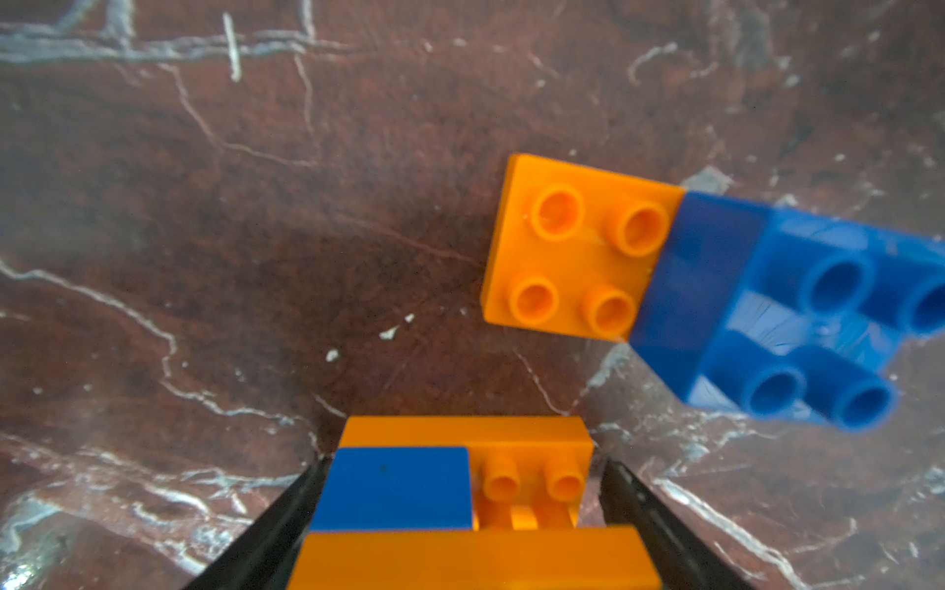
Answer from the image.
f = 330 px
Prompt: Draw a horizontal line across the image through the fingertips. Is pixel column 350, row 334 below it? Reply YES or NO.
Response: NO.

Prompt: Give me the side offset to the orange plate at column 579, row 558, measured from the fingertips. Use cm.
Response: About 2.0 centimeters right.

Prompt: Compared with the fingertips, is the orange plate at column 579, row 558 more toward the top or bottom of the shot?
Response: The orange plate at column 579, row 558 is nearer the bottom of the shot than the fingertips.

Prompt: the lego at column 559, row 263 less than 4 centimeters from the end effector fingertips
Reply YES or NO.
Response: NO

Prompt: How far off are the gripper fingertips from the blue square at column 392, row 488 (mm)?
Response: The gap is 31 millimeters.

